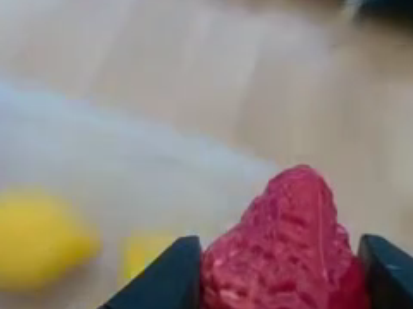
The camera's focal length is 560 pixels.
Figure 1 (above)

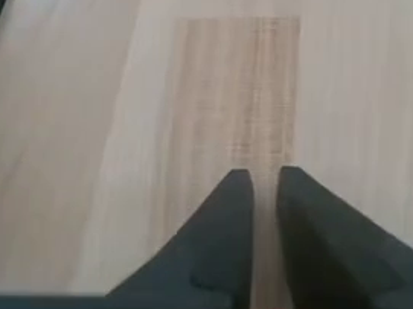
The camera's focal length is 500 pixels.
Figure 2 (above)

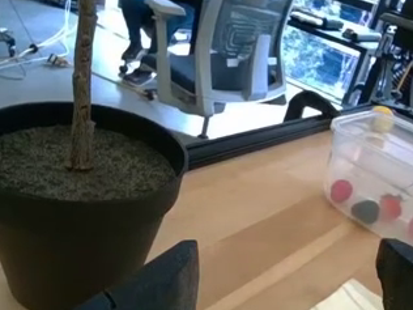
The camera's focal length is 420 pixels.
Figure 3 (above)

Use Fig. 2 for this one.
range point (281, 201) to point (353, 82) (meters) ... 0.038
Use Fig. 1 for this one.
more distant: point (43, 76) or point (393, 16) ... point (393, 16)
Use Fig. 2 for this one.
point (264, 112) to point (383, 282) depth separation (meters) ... 0.055
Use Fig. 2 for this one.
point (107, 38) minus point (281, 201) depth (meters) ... 0.035
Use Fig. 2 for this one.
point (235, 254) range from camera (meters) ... 0.068
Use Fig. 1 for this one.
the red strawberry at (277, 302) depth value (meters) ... 0.089
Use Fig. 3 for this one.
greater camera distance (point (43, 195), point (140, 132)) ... point (140, 132)
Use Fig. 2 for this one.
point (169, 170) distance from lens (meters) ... 0.114
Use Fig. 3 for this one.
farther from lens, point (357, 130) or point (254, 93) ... point (254, 93)
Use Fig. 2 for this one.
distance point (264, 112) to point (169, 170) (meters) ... 0.026
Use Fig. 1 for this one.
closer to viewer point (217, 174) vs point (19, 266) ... point (19, 266)
